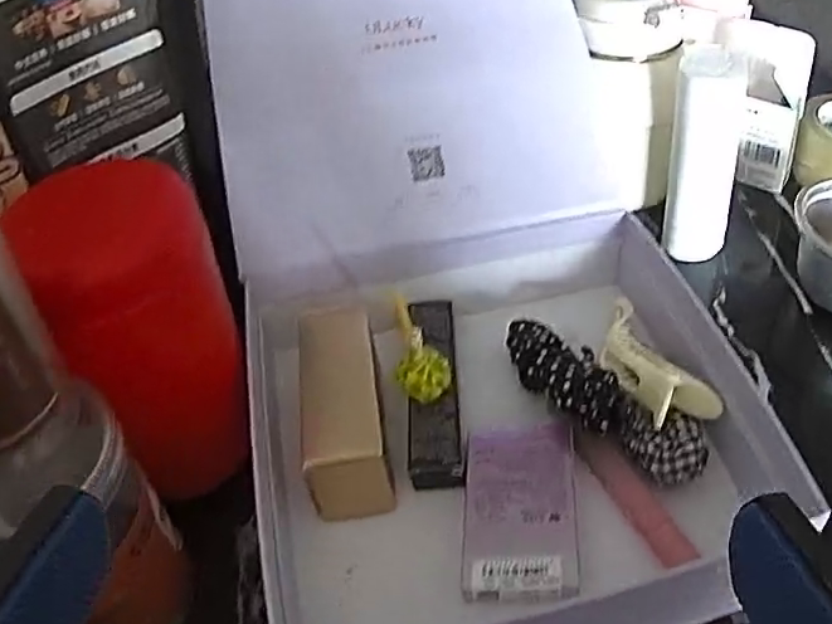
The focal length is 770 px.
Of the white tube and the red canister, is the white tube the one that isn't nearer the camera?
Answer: Yes
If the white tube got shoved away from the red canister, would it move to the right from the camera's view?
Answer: Yes
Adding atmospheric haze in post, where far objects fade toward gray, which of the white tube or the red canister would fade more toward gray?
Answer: The white tube
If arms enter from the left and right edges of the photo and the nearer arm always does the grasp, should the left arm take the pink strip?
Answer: No
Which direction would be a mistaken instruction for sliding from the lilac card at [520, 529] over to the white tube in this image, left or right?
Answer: Left
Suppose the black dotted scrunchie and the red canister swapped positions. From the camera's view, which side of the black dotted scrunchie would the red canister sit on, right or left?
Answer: Right
